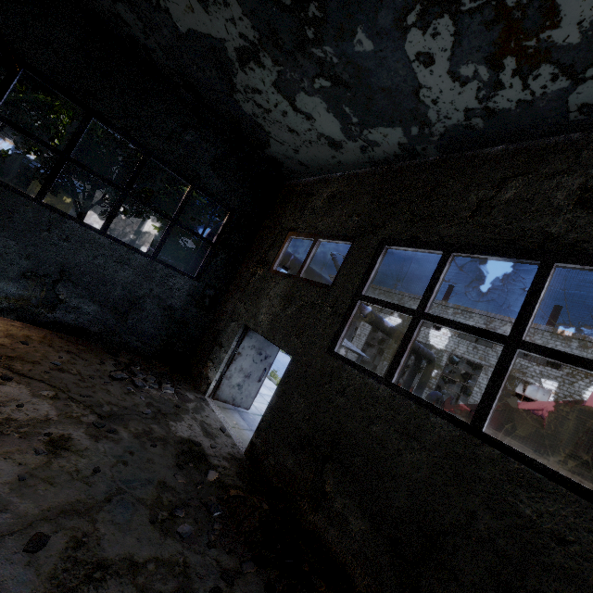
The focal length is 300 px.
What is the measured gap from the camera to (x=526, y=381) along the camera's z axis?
878 inches

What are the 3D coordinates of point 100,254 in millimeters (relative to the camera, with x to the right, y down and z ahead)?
(-4911, -1056, 7430)

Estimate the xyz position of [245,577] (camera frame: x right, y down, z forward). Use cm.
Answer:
(-59, 321, 339)

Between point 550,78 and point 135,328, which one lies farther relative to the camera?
point 135,328

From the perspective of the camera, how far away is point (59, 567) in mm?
2607

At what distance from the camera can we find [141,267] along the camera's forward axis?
8016 mm

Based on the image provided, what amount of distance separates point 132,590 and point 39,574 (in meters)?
0.79

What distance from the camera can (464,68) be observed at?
3.98 m

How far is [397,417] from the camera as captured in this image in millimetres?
4188

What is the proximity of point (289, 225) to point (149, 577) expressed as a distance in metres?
7.50

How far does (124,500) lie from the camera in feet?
11.8

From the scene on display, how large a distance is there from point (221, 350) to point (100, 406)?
340 centimetres

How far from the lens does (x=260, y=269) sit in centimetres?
867

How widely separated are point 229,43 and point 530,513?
8.12m

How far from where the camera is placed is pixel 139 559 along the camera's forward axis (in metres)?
3.01

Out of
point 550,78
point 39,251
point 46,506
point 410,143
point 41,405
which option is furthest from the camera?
point 39,251

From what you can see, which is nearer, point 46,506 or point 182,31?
point 46,506

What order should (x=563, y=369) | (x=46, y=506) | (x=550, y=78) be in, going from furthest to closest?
(x=563, y=369), (x=550, y=78), (x=46, y=506)

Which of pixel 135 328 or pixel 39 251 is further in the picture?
pixel 135 328

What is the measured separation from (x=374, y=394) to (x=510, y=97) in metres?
4.59

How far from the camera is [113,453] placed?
4258mm

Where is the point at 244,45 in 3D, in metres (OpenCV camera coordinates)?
(-0.95, -4.56, 5.40)

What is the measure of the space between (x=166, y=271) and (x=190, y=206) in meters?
6.83
